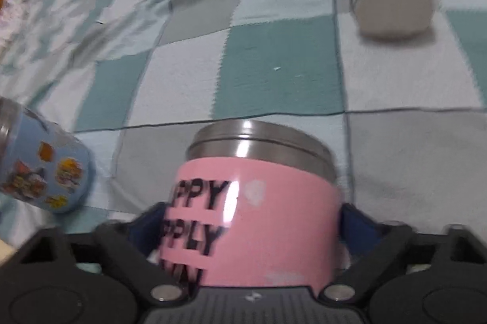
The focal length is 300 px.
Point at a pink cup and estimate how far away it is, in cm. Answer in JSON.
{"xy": [252, 213], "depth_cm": 9.9}
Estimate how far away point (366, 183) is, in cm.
15.7
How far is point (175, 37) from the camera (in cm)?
30.2
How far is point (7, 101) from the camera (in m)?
0.180
